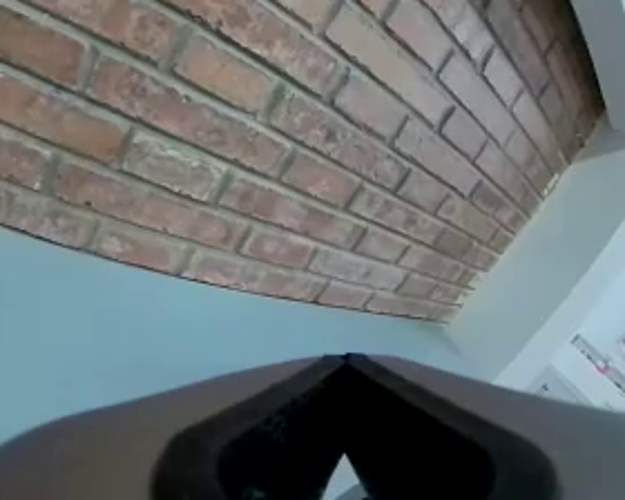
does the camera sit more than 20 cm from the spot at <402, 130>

yes

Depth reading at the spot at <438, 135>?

47.1 cm

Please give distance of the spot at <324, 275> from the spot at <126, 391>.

34.3 cm

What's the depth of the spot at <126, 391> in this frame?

29.1 cm

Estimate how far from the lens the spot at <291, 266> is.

51.9 cm

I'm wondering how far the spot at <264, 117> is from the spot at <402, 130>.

20.1 cm

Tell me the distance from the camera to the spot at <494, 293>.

79.4 cm

